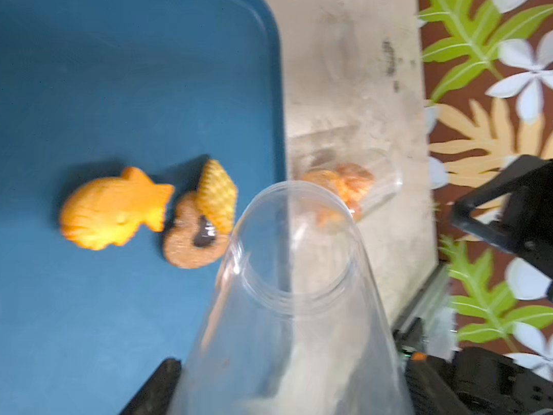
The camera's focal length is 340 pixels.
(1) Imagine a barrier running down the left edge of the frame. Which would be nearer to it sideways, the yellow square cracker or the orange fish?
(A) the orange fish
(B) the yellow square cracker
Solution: A
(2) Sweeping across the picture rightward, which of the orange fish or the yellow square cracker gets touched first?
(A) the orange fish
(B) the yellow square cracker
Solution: A
